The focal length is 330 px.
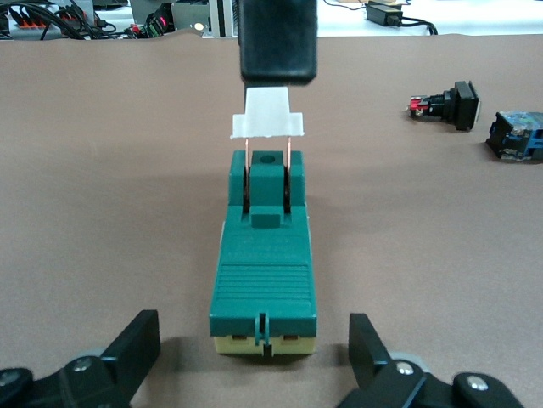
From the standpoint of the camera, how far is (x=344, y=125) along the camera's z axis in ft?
1.085

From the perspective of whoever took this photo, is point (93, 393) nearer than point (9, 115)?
Yes

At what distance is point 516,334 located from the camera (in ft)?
0.501

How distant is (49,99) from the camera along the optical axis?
1.262ft

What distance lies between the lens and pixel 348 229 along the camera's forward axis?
20.9 cm

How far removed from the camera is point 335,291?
0.172 meters

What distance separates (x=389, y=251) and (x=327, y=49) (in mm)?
475

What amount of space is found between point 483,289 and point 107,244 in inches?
8.45

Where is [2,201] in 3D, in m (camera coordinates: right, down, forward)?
(-0.192, -0.004, 0.231)

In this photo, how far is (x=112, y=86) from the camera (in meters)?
0.420

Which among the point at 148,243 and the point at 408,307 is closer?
the point at 408,307

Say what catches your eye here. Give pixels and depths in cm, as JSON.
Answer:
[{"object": "load switch", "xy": [264, 272], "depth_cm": 14.3}]

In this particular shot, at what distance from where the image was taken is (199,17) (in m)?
0.689

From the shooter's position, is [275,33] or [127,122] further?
[127,122]

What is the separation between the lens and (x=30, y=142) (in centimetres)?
30.1

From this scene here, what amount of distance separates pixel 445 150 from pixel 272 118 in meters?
0.183

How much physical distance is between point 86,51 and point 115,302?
0.555 m

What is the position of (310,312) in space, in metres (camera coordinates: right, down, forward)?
(0.014, 0.041, 0.129)
